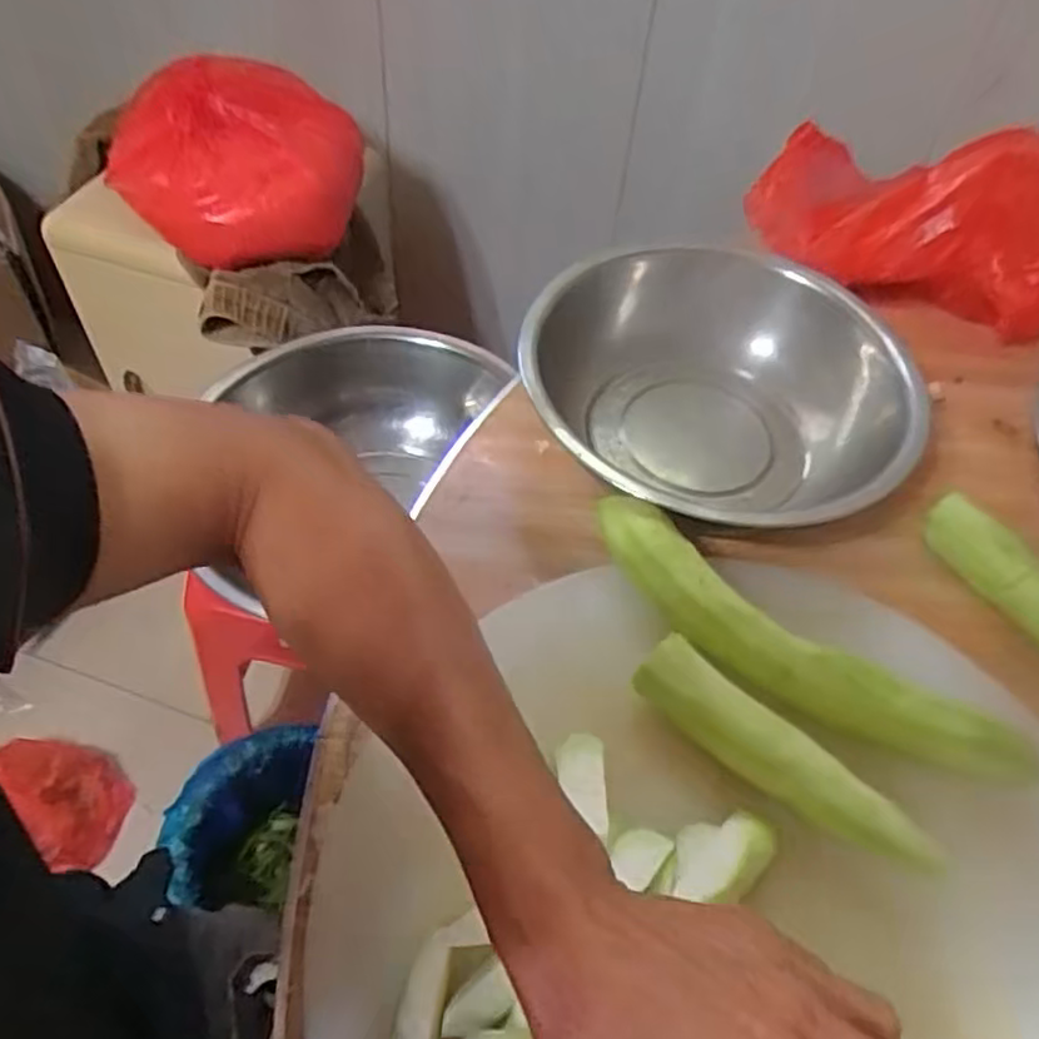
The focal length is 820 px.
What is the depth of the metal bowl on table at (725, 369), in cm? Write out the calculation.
Endpoints: (518, 338), (931, 421)
True size ≈ 30.6 cm
Size in pixels = √((931 − 518)² + (421 − 338)²) = 421 px
Distance = focal length × true size ÷ size in pixels = 820 × 30.6 ÷ 421 = 59.6 cm
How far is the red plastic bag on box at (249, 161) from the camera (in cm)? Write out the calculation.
Endpoints: (106, 164), (364, 164)
True size ≈ 27.0 cm
Size in pixels = 364 − 106 = 258 px
Distance = focal length × true size ÷ size in pixels = 820 × 27.0 ÷ 258 = 85.8 cm
